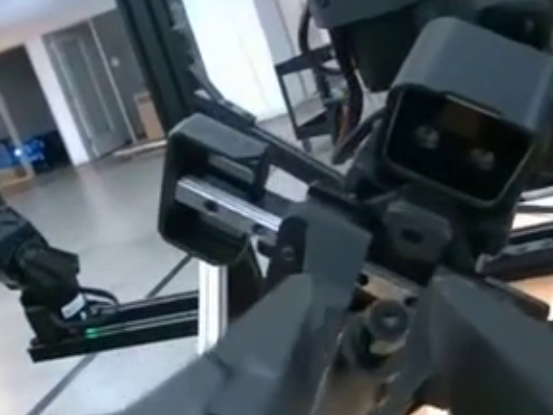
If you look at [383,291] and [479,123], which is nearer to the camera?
[479,123]

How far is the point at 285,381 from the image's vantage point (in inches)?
2.82

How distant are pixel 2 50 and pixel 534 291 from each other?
508.3 centimetres

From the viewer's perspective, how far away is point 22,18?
4811mm

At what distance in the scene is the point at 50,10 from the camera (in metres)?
4.815

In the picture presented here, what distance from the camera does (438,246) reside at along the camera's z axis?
0.210 m

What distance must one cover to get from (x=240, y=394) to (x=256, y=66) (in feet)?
17.031

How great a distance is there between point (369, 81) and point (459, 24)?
5.9 cm

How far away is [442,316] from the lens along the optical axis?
0.097 m

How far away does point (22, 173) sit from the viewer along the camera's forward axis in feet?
16.895

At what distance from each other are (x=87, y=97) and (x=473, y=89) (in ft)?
16.909

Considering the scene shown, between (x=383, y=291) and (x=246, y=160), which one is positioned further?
(x=246, y=160)

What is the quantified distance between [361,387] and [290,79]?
15.934 feet

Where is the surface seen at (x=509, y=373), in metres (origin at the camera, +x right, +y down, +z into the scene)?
(0.028, 0.020, 0.072)

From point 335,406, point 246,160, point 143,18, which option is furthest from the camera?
point 143,18

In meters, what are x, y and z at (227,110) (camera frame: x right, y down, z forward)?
(-0.043, -0.088, 0.563)

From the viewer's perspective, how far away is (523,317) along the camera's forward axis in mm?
84

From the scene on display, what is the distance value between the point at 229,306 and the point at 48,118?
4.824 metres

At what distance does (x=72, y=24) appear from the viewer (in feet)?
15.971

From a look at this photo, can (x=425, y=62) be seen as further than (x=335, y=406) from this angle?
Yes

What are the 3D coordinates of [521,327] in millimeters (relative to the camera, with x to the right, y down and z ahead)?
(32, 16, 80)

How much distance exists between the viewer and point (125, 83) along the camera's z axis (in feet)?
16.487

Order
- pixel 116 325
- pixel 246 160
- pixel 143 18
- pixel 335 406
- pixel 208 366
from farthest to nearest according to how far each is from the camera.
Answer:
pixel 116 325, pixel 143 18, pixel 246 160, pixel 335 406, pixel 208 366
